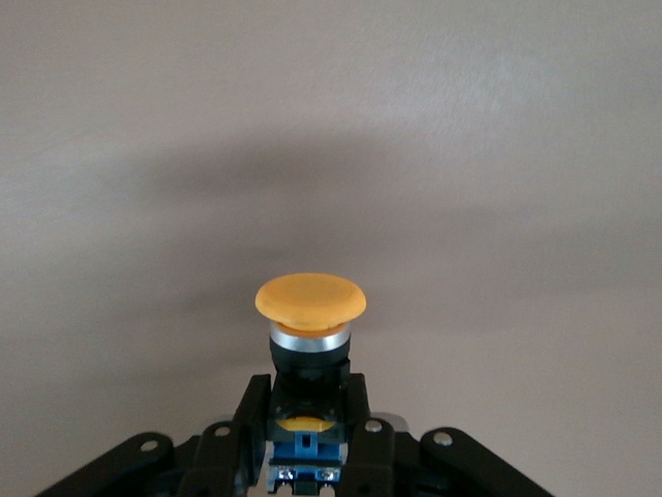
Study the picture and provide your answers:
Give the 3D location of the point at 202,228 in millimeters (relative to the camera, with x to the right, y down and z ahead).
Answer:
(-82, -14, 250)

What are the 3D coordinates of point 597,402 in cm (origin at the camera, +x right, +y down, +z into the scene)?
(18.0, 10.4, 27.0)

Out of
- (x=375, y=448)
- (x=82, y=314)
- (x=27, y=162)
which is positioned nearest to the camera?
(x=375, y=448)

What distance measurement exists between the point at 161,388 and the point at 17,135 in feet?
0.614

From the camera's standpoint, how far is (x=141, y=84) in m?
0.228

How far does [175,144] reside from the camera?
9.30 inches

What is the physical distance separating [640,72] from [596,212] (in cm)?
7.7

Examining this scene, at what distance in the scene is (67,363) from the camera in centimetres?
28.2

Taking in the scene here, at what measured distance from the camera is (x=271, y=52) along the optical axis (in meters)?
0.220

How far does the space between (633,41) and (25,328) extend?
0.413 metres

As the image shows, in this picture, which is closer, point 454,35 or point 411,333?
point 454,35

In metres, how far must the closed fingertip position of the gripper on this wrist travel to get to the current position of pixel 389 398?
0.130

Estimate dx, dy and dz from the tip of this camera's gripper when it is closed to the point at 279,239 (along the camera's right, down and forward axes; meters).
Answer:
(-0.022, -0.066, 0.086)

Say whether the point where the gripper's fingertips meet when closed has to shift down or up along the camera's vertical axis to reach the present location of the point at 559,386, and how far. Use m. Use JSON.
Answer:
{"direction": "down", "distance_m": 0.033}

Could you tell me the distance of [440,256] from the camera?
0.811 feet

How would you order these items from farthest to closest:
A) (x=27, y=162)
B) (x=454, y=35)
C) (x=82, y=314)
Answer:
(x=82, y=314) > (x=27, y=162) > (x=454, y=35)

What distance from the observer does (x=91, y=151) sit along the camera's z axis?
0.240 m

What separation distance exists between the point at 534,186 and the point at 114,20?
256 mm

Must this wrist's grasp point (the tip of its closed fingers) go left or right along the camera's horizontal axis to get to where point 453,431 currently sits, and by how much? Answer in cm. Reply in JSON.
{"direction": "right", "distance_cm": 4.4}

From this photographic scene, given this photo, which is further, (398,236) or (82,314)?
(82,314)

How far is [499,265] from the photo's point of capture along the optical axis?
247 mm

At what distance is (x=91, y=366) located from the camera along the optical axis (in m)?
0.282

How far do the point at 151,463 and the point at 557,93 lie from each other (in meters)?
0.250

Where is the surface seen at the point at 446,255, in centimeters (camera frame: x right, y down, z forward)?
(7.0, 0.3, 24.7)

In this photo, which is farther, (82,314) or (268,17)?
(82,314)

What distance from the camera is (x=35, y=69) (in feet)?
0.749

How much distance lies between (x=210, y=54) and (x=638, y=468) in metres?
0.394
